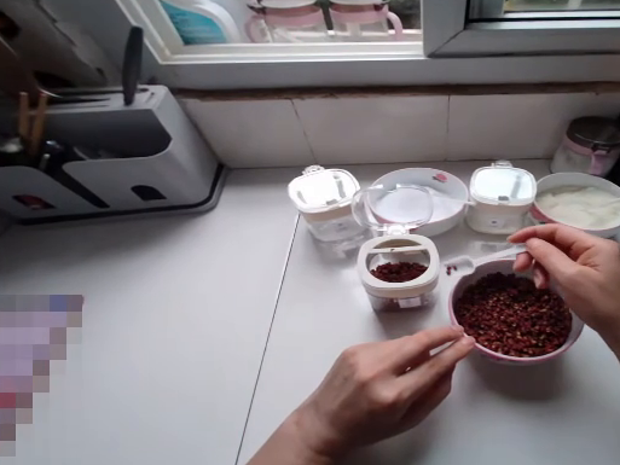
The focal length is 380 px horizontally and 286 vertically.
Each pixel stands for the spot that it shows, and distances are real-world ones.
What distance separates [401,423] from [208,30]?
0.613m

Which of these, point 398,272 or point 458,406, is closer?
point 458,406

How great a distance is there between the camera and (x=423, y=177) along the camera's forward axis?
0.469m

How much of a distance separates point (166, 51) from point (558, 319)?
1.959 feet

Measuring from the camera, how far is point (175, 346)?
508mm

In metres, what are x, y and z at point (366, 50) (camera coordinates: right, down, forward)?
(0.064, -0.307, 0.452)

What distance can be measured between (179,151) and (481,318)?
1.353 ft

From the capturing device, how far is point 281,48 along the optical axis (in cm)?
49.1

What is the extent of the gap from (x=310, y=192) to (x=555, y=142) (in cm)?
38.1

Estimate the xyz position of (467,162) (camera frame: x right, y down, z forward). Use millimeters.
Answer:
(238, -143, 547)

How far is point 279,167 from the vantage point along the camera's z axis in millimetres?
623

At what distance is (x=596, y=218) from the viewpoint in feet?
1.193

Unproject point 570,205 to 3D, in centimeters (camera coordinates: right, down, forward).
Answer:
(30.7, -3.7, 39.2)

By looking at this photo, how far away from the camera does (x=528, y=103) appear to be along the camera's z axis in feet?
1.517

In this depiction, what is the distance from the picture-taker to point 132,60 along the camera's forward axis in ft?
1.356

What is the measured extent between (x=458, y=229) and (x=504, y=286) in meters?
0.121

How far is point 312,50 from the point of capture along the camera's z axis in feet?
1.556

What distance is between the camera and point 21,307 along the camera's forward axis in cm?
47.6

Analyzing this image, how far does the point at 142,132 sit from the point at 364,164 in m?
0.276
